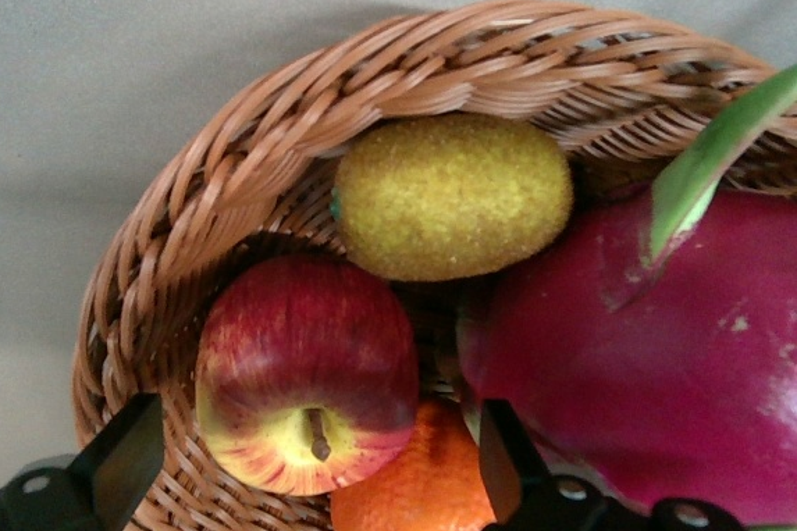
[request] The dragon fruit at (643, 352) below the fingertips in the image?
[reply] no
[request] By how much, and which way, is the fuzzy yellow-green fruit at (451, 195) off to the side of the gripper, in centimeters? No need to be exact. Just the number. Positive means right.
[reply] 3
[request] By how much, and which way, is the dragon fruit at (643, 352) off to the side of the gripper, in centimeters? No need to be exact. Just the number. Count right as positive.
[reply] 8
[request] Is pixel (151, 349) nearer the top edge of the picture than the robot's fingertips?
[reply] yes
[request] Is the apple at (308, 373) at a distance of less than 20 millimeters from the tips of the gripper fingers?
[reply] no
